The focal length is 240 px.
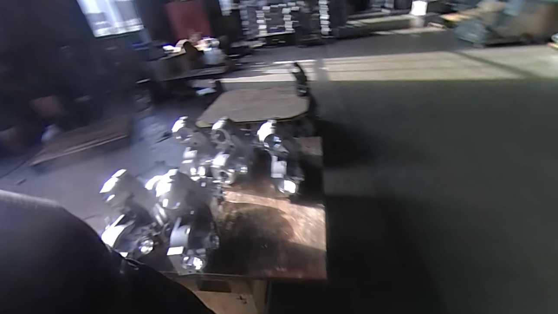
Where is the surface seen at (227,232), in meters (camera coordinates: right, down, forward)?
(-0.234, 0.342, 1.096)

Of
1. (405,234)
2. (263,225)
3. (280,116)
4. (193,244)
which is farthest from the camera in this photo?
(280,116)

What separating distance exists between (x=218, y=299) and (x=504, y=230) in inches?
58.35

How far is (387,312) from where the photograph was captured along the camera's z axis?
119.7 centimetres

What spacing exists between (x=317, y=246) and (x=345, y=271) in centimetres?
55.5

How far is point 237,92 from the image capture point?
283.4 centimetres

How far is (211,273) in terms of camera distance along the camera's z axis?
0.936 meters

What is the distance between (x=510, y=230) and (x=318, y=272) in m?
1.137

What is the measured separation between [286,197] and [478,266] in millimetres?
1084

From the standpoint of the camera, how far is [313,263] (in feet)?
2.921

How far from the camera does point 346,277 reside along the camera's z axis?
1.374 meters

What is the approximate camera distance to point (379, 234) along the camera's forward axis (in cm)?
151.0

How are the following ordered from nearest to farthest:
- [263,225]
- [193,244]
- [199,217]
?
[193,244] → [199,217] → [263,225]

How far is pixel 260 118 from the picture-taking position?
2.161m

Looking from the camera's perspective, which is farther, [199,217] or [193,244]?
[199,217]

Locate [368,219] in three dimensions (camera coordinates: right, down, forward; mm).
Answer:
(580, 406, 1569)

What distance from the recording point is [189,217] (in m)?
0.989

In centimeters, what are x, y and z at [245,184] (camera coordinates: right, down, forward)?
(-19.2, 15.5, 138.3)

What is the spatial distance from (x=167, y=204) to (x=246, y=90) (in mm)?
2133

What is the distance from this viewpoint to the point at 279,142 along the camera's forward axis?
1.273 meters

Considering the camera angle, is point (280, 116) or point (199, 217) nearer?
point (199, 217)

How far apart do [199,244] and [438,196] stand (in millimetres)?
1389
